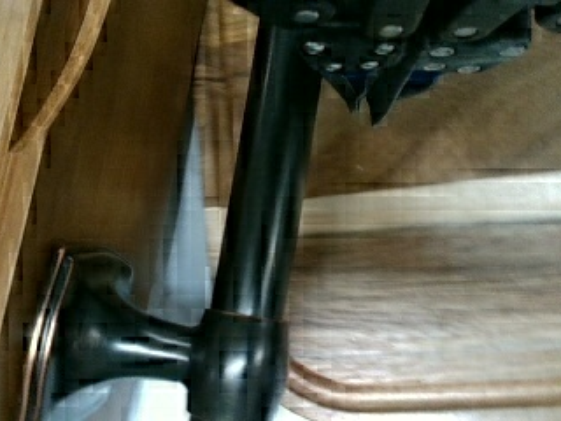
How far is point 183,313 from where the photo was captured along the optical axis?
22.1 cm

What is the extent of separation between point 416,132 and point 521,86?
44 mm

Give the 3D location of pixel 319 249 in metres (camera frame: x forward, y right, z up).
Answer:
(0.218, 0.016, -0.016)

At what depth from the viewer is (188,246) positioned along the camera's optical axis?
22.5cm

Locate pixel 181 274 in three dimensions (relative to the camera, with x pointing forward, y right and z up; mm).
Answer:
(224, -41, -27)

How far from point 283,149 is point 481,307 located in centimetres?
11.3

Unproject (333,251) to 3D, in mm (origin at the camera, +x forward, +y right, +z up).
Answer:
(217, 21, -16)

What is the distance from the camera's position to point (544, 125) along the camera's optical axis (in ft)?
0.705

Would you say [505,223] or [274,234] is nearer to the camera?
[274,234]

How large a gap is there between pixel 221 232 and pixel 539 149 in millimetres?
129

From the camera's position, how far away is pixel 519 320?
0.672ft

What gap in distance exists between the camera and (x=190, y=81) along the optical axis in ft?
0.763

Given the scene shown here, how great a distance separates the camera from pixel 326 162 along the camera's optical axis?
0.223m

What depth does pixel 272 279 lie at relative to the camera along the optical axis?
0.140 metres

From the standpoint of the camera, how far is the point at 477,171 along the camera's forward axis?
215 millimetres

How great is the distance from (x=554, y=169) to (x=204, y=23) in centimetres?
15.7

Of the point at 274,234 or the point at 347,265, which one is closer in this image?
the point at 274,234

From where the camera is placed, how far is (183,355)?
0.136 metres

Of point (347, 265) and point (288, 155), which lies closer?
point (288, 155)

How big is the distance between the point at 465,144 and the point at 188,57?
119mm

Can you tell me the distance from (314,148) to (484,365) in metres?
0.105
